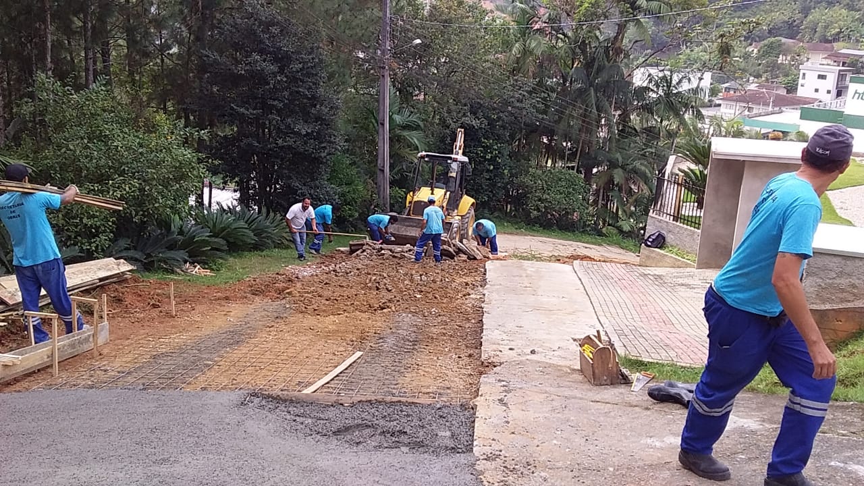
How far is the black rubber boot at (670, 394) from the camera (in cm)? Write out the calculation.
Edge pixels: (647, 390), (690, 399)
Real span: about 29.9 cm
Span in pixels = sqrt((690 - 647)^2 + (399 - 390)^2) = 44 px
Focal length: about 710 px
Depth = focal length * real span / span in pixels = 710 * 29.9 / 44 = 482.5 cm
